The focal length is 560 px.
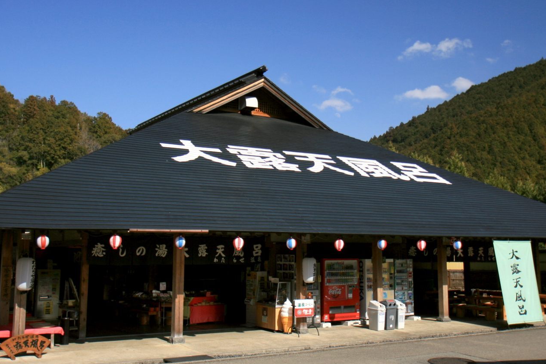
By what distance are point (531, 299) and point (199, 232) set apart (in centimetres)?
991

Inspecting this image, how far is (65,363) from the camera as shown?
34.3 feet

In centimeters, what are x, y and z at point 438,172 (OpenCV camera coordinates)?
(623, -37, 2111)

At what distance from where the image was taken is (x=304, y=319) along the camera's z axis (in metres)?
14.7

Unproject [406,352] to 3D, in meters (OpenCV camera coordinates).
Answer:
(2.82, 3.60, 12.08)

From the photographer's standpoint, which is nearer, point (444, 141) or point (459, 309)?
point (459, 309)

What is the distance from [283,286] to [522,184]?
136ft

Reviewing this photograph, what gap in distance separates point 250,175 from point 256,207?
1921 millimetres

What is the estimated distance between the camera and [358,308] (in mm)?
16317

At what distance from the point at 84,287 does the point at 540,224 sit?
13.4 metres

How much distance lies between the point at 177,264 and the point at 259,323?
12.4 ft

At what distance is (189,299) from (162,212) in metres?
4.40

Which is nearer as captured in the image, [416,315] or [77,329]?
[77,329]

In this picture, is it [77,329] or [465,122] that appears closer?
[77,329]

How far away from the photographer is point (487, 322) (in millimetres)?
16847

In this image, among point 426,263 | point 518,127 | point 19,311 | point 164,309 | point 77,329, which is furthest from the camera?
point 518,127

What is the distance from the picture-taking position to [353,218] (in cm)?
1443

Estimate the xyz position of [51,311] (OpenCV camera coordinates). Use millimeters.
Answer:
(-5522, 3221, 14191)

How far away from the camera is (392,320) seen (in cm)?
1533

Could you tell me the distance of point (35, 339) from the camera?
11.0 metres

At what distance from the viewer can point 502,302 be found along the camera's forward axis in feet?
58.3

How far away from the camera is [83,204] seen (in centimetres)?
1181

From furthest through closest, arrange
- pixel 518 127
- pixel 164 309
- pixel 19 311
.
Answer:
pixel 518 127 → pixel 164 309 → pixel 19 311
